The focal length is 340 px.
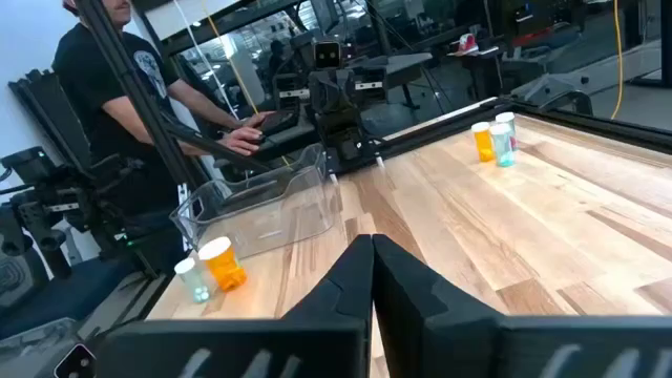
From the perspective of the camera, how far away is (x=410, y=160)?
70.9 cm

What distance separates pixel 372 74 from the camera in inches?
22.62

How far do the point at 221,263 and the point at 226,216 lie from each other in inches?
3.65

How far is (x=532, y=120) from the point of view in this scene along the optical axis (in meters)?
0.66

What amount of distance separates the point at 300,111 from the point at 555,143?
41.8 centimetres

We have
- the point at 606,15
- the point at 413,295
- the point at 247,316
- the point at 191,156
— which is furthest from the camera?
the point at 606,15

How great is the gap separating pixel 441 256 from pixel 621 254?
16.2 cm

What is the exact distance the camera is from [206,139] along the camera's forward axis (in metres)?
0.72

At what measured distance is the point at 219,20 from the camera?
3501 mm

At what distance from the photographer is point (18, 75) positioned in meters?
2.57

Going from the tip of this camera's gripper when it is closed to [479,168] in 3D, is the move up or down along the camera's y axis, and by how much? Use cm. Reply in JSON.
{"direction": "up", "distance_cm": 5.1}

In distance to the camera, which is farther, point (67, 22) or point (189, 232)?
point (67, 22)

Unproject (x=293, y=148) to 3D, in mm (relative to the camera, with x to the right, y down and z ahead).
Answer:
(-164, -132, 1126)

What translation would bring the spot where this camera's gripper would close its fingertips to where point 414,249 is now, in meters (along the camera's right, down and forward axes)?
(0.077, 0.056, 0.309)

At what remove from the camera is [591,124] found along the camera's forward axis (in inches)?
20.84

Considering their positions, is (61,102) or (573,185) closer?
(573,185)

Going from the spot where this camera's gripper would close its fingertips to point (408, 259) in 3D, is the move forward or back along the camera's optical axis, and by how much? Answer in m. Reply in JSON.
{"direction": "back", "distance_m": 0.025}

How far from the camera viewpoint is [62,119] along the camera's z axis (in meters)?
2.65

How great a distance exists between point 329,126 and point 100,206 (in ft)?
1.83

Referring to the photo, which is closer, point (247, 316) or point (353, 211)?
point (247, 316)

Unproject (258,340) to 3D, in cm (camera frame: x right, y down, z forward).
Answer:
(-0.9, 1.6, 3.5)

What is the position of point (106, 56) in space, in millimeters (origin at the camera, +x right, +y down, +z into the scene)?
(-459, -256, 651)

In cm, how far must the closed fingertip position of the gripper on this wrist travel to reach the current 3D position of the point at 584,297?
25.8

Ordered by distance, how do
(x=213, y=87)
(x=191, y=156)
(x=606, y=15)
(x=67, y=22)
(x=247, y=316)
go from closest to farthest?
(x=247, y=316) → (x=191, y=156) → (x=606, y=15) → (x=67, y=22) → (x=213, y=87)

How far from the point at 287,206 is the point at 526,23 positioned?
2.23 m

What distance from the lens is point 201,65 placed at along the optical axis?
3624 millimetres

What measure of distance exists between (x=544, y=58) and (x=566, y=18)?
5.048 ft
